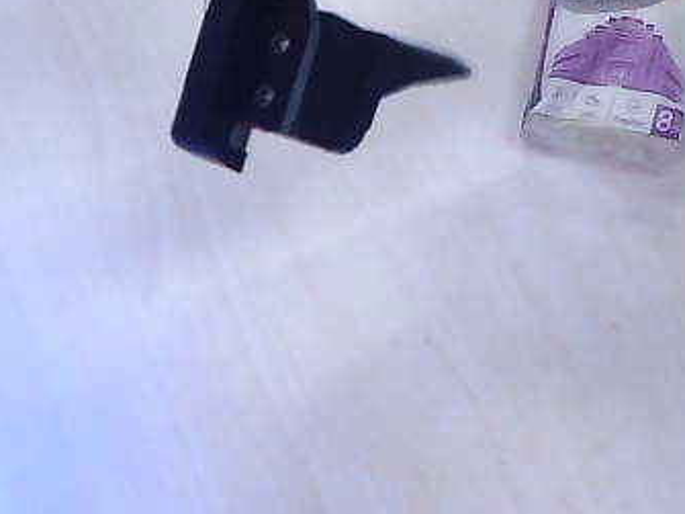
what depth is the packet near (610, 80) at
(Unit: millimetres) Depth: 310 millimetres.
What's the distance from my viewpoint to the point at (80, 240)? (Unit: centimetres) Approximately 33.1 centimetres.
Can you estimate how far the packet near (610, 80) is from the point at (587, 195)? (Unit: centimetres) roughly 4.1 centimetres
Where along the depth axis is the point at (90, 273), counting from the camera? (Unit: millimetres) The depth is 328 millimetres.
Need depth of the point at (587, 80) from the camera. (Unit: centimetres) About 31.2 centimetres.
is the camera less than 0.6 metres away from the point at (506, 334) yes
